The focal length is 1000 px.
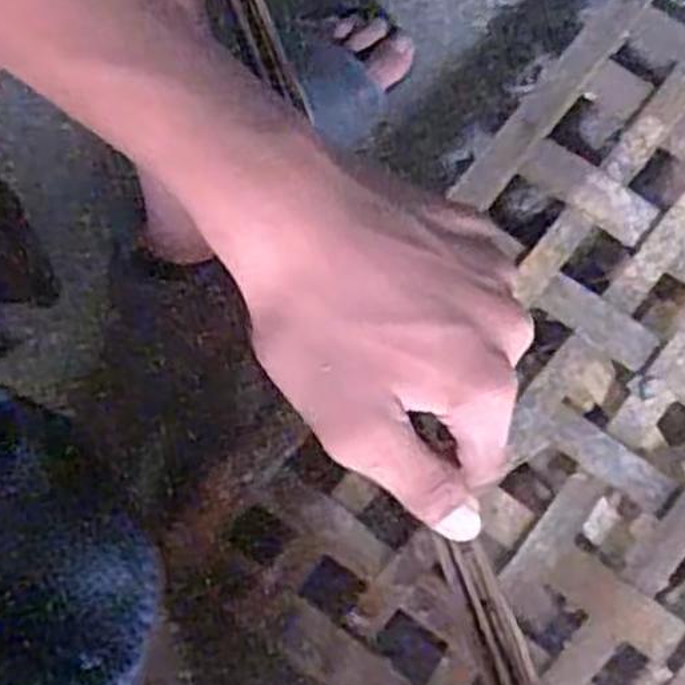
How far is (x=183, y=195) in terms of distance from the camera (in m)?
0.306

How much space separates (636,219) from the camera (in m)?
0.711

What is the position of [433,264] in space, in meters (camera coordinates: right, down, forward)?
(0.030, -0.026, 0.328)

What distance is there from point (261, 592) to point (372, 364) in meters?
0.436

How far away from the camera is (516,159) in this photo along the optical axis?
0.733 meters

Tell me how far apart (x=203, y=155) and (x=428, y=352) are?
93mm

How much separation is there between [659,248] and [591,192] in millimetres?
63

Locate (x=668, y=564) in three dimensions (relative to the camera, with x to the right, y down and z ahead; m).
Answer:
(0.222, 0.150, 0.679)

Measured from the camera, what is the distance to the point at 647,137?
71.8 centimetres

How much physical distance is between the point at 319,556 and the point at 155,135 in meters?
0.464

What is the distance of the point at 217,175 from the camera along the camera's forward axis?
1.007 ft

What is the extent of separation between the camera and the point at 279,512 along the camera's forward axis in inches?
28.20

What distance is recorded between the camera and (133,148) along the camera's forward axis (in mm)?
303

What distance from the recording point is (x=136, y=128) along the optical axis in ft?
0.983

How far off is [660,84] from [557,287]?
0.174 m

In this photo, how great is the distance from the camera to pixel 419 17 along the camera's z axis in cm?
77.9

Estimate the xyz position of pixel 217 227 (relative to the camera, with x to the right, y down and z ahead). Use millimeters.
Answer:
(-38, -36, 308)
